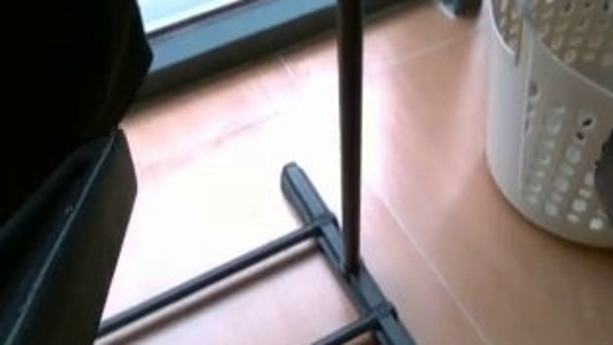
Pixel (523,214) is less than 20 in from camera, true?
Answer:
No
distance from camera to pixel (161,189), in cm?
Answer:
Around 103.1 cm.
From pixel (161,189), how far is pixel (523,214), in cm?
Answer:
About 56.6 cm, straight-line.
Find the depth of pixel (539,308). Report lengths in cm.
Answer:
Roughly 87.9 cm from the viewpoint.
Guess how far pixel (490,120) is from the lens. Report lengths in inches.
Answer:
It's 36.6 in away.
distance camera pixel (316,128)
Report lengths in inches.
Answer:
Looks like 43.3 in.
